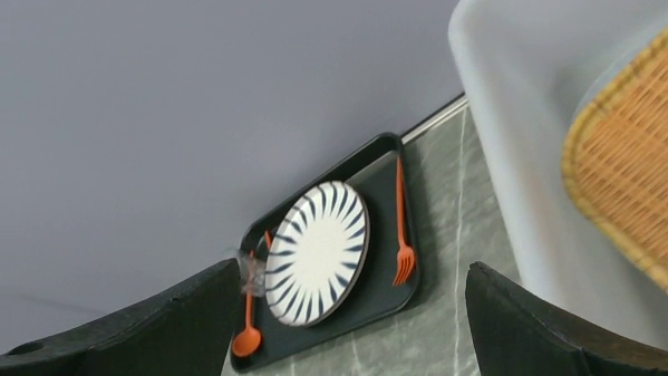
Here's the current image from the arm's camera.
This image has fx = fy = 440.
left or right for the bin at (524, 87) Right.
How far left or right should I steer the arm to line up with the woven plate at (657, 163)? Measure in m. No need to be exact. Right by 0.19 m.
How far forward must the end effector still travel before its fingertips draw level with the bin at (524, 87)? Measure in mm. ~268 mm.
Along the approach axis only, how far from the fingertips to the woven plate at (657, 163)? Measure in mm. ~126 mm.
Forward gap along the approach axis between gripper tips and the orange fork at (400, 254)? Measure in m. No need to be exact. ~0.20 m.
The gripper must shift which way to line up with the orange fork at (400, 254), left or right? Right.
